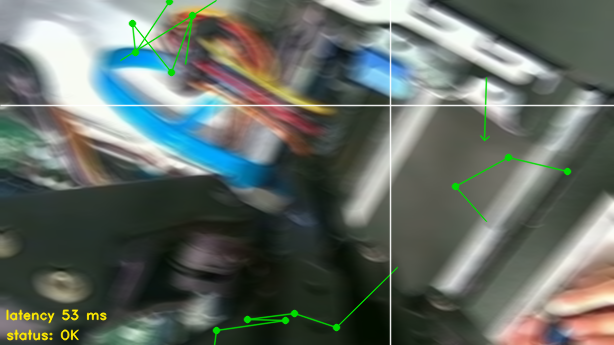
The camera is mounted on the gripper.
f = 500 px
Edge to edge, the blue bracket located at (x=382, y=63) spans 1.0cm.
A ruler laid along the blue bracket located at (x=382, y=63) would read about 1.7cm.
